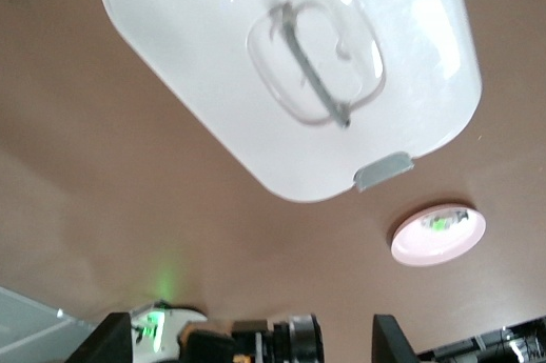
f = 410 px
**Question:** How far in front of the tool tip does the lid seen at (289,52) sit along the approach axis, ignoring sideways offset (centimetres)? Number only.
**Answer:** 18.0

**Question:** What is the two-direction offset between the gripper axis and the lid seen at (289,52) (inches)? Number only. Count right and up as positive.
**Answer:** (0.8, 6.0)

